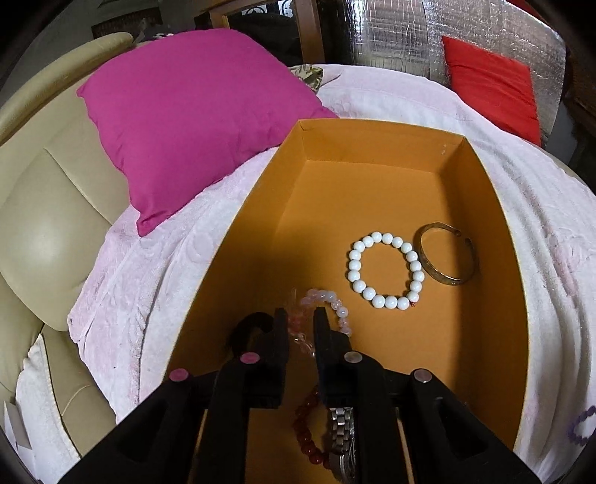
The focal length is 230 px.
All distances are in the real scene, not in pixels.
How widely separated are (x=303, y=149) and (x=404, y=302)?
0.205 metres

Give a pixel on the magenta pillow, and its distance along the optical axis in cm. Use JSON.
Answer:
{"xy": [197, 123], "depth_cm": 24.4}

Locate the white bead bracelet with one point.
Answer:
(385,270)

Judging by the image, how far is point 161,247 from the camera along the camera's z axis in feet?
0.792

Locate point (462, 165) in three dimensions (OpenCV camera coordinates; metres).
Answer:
(0.177, -0.098, 0.185)

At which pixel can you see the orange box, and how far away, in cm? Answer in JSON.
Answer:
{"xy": [372, 138], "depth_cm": 22.4}

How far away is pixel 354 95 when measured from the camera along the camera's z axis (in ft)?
1.333

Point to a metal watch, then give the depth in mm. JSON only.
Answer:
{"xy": [340, 435], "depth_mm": 103}

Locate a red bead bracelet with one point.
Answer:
(306, 431)

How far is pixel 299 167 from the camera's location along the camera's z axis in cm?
25.3

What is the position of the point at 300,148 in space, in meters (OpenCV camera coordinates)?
(0.003, -0.124, 0.246)

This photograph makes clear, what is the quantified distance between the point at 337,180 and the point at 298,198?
51 mm

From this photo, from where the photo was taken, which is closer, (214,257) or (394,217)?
(214,257)

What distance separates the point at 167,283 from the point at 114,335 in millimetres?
105

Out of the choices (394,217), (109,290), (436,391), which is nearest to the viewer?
(436,391)

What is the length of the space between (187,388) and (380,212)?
205 mm

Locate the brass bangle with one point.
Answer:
(445, 258)

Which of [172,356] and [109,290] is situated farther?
[109,290]

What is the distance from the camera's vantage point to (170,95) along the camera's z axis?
0.224 metres

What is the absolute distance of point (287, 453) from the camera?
110 millimetres

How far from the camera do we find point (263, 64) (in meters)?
0.297

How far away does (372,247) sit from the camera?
7.21 inches

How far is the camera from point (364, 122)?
212mm
